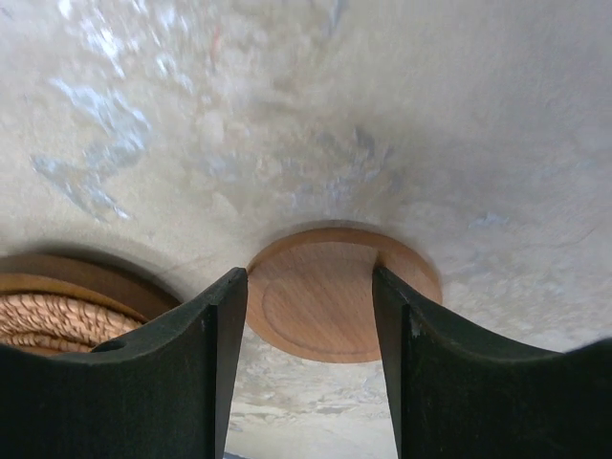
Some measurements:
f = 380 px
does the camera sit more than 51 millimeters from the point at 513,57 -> yes
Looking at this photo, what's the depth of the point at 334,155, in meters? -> approx. 0.123 meters
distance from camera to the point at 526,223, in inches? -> approx. 5.3 inches
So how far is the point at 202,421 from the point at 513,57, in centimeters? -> approx. 12.1 centimeters
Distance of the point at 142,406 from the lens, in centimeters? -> approx. 5.9 centimeters
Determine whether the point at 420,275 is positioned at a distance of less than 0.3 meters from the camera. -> yes
